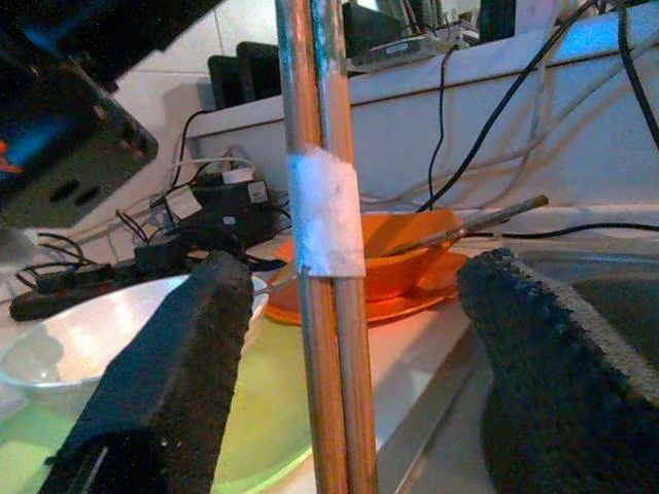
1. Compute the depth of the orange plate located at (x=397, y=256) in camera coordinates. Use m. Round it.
Roughly 0.32 meters.
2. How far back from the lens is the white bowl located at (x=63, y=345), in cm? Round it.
That's 27 centimeters.
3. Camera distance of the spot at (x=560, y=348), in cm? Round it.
I'd say 7 centimeters.
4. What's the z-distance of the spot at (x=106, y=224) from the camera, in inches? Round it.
I'd estimate 26 inches.
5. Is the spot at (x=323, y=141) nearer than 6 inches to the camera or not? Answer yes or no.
yes
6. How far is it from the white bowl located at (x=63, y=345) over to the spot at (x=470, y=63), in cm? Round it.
Roughly 47 centimeters in a straight line.
